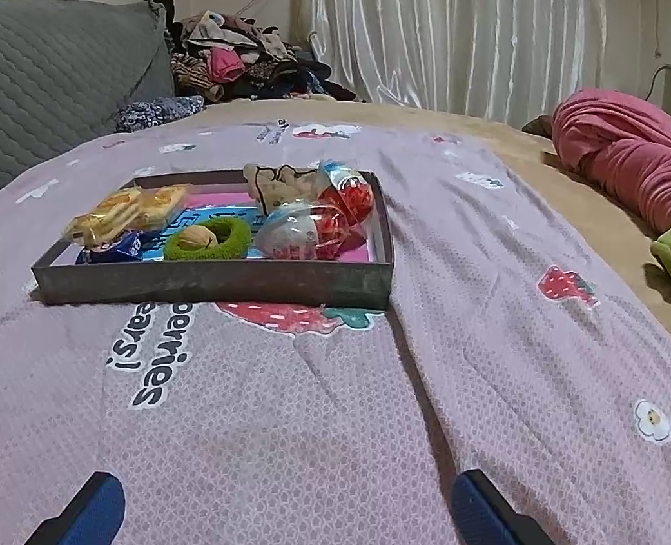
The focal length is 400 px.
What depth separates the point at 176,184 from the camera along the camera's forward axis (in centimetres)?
46.9

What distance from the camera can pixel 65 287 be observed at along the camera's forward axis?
27.6cm

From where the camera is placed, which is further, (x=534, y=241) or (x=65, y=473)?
(x=534, y=241)

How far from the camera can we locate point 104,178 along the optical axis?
55.3 centimetres

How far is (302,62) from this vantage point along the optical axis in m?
2.098

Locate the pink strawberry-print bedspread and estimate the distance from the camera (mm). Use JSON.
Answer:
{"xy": [327, 427], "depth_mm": 172}

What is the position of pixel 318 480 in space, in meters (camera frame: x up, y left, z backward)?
(-0.084, 0.006, -0.146)

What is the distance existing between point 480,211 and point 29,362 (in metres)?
0.471

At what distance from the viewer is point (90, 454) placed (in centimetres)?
14.7

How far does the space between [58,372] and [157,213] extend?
21.0 centimetres

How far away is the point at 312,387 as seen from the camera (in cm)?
19.7

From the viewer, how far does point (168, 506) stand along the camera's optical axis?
0.127 meters

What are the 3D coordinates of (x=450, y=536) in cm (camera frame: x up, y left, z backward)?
(-10.1, -5.0, -12.8)

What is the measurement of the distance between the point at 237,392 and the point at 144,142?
74.9cm

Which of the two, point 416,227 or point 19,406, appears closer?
point 19,406

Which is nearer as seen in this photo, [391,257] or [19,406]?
[19,406]

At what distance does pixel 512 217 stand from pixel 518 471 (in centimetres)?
36.5

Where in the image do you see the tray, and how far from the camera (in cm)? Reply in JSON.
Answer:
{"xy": [217, 287], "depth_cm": 27.8}

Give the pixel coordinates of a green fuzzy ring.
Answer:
[221,251]

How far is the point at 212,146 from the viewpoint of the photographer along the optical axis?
679 millimetres
